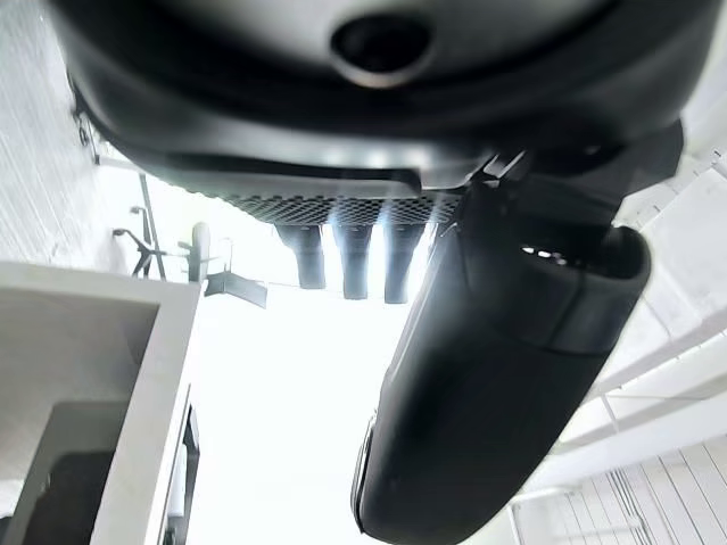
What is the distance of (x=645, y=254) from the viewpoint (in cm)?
5.9

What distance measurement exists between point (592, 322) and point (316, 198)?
0.194ft

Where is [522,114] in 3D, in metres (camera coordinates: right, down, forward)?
(0.023, -0.023, 0.050)

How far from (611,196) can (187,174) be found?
77 millimetres

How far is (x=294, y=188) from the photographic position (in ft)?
0.235

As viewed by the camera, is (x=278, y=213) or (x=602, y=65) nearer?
(x=602, y=65)

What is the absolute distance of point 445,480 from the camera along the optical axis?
8.0 cm

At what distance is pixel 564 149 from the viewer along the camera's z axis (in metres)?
0.056

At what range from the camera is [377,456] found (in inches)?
3.30

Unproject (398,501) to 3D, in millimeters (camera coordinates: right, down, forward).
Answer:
(9, 55, 81)

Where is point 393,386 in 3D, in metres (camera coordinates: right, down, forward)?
(0.007, 0.026, 0.079)

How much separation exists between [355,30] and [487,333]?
0.052m

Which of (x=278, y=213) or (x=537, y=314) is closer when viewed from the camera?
(x=537, y=314)

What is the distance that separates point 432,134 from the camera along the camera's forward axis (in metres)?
0.055

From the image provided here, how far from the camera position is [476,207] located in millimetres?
64

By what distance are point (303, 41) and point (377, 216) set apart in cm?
4.3

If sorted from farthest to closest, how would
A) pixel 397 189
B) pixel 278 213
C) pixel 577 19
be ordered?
pixel 278 213
pixel 397 189
pixel 577 19

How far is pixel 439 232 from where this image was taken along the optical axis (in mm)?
82

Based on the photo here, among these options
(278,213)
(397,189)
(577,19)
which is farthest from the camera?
(278,213)

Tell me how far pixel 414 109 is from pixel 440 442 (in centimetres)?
6.6

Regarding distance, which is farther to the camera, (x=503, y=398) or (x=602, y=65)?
(x=503, y=398)

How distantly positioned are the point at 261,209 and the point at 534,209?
0.062 metres

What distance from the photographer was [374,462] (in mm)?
84
